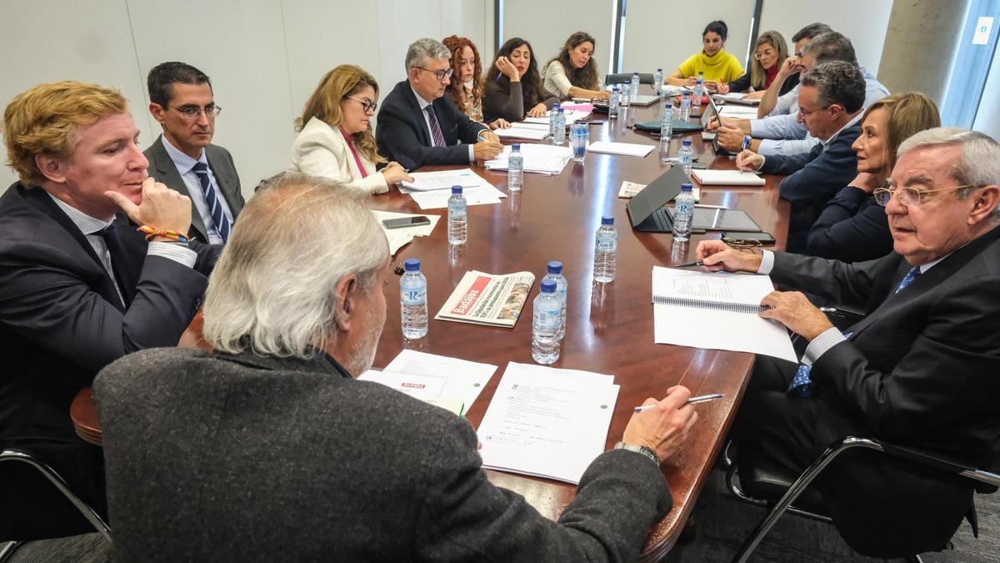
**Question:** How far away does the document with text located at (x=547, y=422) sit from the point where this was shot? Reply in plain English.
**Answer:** The depth of the document with text located at (x=547, y=422) is 1.4 metres.

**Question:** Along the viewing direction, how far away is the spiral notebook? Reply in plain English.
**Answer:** The range from the camera to the spiral notebook is 1.8 metres.

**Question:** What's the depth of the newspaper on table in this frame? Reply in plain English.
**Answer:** Looking through the camera, the newspaper on table is about 1.8 metres away.

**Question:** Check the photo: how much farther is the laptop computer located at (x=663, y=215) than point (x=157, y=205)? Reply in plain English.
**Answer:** Seen from the camera, the laptop computer located at (x=663, y=215) lies further off than point (x=157, y=205) by about 0.7 metres.

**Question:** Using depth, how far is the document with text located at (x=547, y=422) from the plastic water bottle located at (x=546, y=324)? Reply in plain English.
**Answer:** distance from the document with text located at (x=547, y=422) to the plastic water bottle located at (x=546, y=324) is roughly 0.3 metres

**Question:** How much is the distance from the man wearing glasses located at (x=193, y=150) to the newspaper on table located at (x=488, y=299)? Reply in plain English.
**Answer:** Taking depth into account, the man wearing glasses located at (x=193, y=150) and the newspaper on table located at (x=488, y=299) are 1.2 metres apart.

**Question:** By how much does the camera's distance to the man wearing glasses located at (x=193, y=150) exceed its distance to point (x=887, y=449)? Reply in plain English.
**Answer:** The man wearing glasses located at (x=193, y=150) is farther from the camera than point (x=887, y=449) by 0.9 metres.

